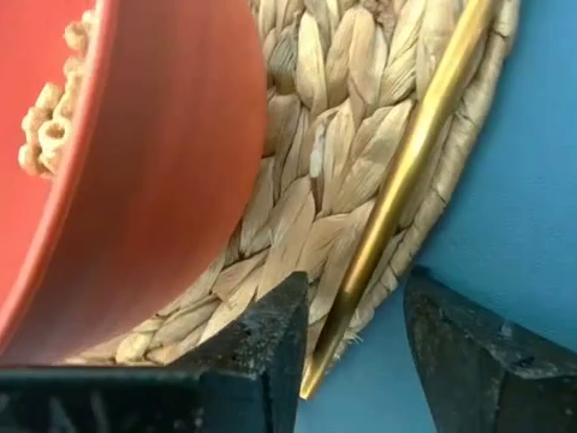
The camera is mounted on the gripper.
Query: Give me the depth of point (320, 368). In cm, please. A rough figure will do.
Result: 9
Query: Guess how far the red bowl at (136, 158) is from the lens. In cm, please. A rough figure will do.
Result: 5
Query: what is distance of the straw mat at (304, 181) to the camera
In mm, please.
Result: 92
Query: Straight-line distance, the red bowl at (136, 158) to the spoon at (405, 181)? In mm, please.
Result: 52
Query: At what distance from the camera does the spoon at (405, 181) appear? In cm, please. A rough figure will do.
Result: 8
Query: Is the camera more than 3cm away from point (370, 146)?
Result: Yes
